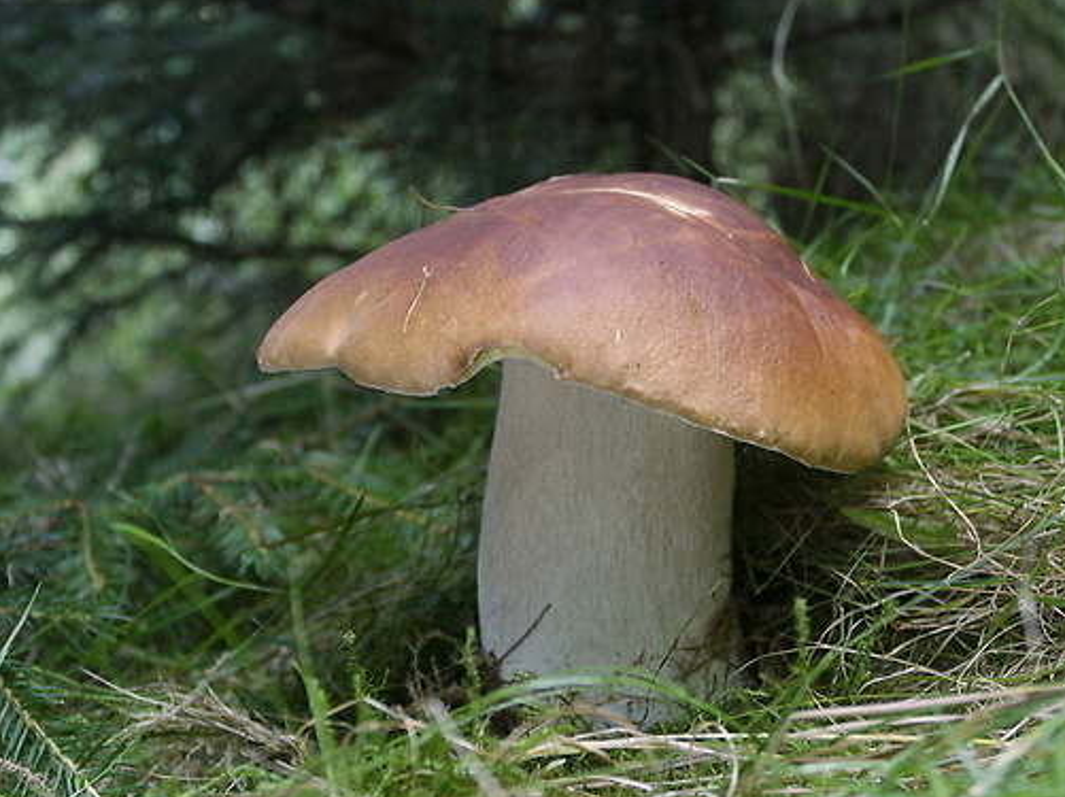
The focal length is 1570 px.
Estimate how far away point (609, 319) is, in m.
0.345
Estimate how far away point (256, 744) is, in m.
0.386
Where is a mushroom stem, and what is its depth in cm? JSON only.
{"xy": [606, 543], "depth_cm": 40.8}
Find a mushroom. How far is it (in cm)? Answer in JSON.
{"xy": [611, 404], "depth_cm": 39.9}
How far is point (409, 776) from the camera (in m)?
0.327
